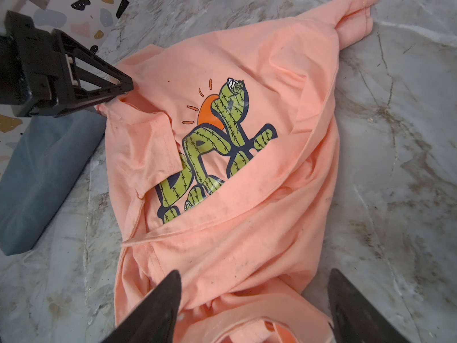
gripper tip distance to the peach fabric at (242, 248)	7.5 centimeters
